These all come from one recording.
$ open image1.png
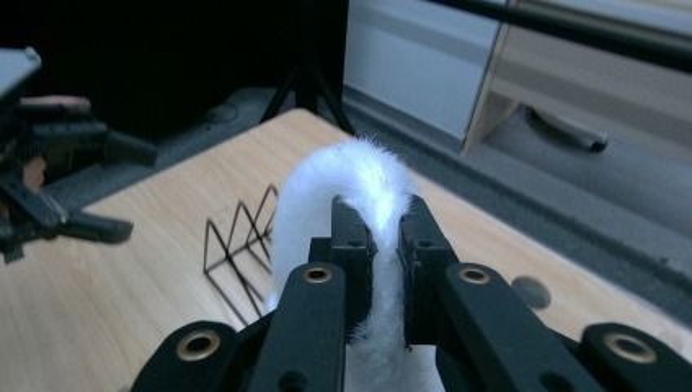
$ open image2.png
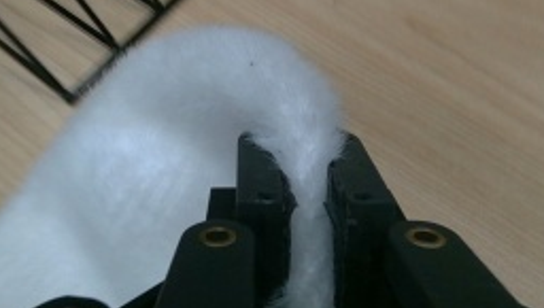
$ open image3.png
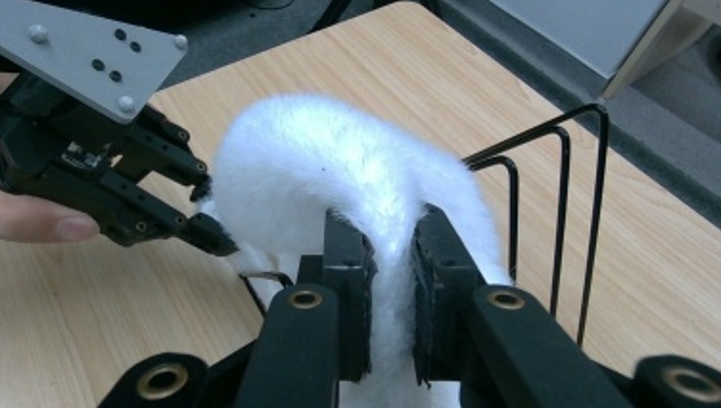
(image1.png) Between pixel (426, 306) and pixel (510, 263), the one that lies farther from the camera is pixel (510, 263).
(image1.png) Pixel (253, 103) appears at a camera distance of 188.8 cm.
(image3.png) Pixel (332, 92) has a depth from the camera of 42.9 cm.
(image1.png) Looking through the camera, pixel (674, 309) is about 109.3 cm away.
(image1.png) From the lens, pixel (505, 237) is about 51.6 cm away.
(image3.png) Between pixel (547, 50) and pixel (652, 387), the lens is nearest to pixel (652, 387).
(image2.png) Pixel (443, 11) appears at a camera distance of 23.0 cm.
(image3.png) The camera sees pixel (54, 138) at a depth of 18.2 cm.
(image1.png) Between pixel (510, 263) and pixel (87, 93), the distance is 148.4 cm.
